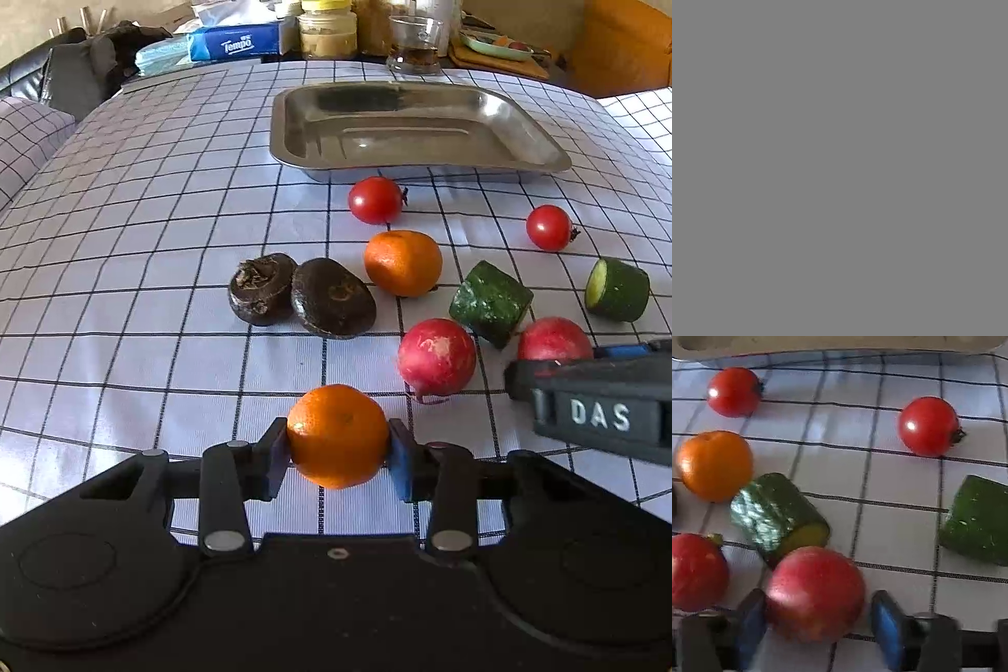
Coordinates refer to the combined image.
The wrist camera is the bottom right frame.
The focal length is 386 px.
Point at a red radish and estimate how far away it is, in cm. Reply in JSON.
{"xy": [815, 593], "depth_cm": 12.4}
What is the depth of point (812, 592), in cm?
12.4
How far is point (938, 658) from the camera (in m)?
0.071
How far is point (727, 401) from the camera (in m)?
0.230
